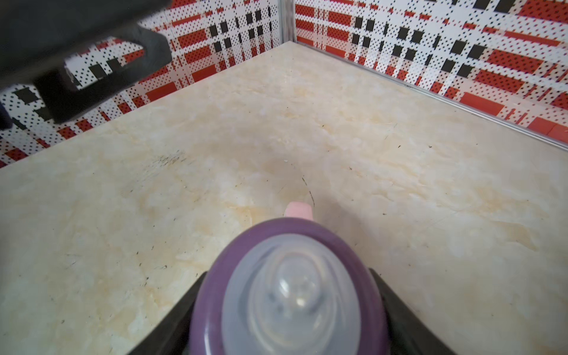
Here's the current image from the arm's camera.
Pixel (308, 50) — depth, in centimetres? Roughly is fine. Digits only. 54
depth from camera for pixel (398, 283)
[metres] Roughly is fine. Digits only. 0.21
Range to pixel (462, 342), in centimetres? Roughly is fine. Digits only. 18
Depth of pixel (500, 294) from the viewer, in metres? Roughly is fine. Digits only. 0.20
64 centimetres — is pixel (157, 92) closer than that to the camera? Yes.
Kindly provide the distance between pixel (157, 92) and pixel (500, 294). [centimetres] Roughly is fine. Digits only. 66
